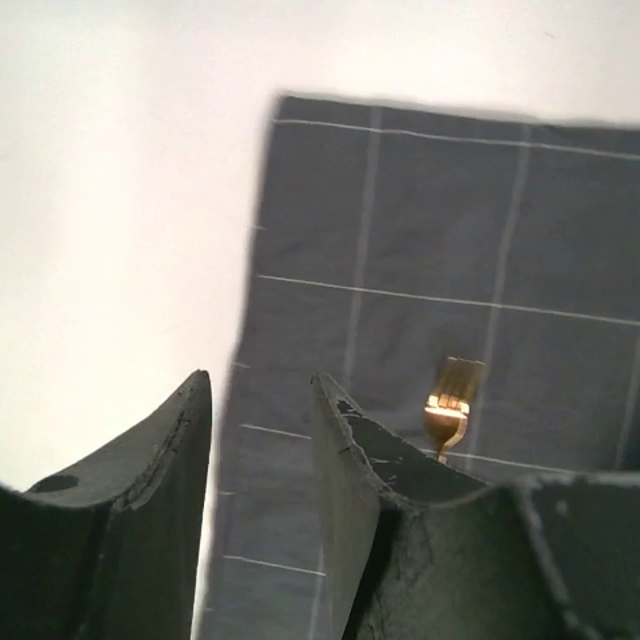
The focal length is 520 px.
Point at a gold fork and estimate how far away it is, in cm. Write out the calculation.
Location: (451, 400)
Endpoints: (436, 451), (462, 360)
Span in the image = sqrt((462 - 436)^2 + (451 - 360)^2) = 95 px
Physical span ≈ 6.0 cm
Depth = focal length * physical span / span in the image = 520 * 6.0 / 95 = 32.8 cm
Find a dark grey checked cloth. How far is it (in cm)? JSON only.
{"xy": [424, 239], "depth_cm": 31.7}
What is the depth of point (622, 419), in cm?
31.3
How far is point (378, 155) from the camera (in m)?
0.32
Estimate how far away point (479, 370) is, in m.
0.32
